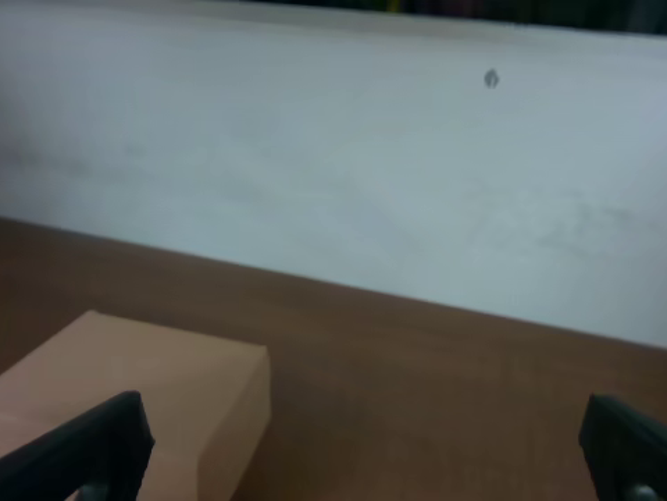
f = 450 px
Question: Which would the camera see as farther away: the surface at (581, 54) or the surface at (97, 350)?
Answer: the surface at (581, 54)

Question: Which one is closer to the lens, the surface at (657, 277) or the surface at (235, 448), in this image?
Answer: the surface at (235, 448)

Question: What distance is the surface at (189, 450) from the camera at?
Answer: ~33.5 centimetres

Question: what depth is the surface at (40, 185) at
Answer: ~83.5 centimetres

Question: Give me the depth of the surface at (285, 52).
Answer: ~60.7 centimetres

